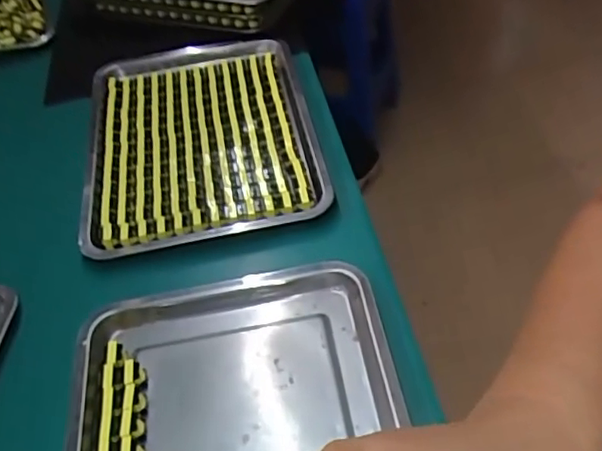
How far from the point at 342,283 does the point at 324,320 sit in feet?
0.14

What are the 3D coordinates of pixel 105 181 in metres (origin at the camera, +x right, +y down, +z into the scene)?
(-0.248, -0.055, 0.769)

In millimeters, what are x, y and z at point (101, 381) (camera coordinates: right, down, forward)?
(-188, 147, 570)

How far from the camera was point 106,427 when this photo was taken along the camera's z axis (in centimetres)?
53.1

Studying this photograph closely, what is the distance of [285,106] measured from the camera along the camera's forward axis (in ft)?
2.74

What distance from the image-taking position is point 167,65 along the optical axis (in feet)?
3.19

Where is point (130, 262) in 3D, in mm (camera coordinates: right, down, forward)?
(-195, 42, 694)

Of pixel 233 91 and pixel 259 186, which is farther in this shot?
pixel 233 91

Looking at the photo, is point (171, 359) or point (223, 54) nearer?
point (171, 359)

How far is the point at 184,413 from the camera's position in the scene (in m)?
0.56

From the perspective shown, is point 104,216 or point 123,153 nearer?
point 104,216

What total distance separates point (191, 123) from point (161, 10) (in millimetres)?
327

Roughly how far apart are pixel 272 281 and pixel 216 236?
0.10 metres

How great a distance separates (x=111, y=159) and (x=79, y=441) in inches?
14.86

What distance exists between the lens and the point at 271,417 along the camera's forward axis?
539 mm

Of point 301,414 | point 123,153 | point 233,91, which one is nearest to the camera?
point 301,414

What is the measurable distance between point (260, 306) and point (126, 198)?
23.1 cm

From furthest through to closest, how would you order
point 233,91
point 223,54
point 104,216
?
point 223,54, point 233,91, point 104,216

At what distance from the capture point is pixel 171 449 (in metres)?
0.53

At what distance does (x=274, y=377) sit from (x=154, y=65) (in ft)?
2.00

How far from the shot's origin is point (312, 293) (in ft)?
2.05

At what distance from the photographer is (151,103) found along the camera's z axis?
2.924 ft

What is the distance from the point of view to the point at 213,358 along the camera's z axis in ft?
1.95
